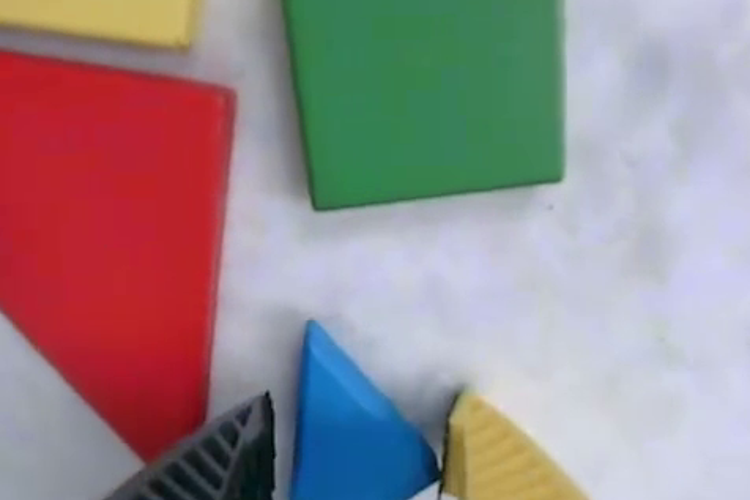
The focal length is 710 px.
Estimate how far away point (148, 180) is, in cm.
10.6
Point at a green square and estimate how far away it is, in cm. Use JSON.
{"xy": [426, 59], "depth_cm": 9.3}
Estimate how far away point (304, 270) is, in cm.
11.6
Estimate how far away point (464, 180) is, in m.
0.098
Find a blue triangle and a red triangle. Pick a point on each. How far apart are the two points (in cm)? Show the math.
Blue triangle: pixel (347, 445), depth ≈ 11.4 cm
Red triangle: pixel (49, 218), depth ≈ 11.0 cm
Gap in the image plane ≈ 5.8 cm
Depth gap = 11.4 - 11.0 = 0.4 cm
Total distance = √(gap in the image plane² + depth gap²) = √(5.8² + 0.4²) = 5.8 cm
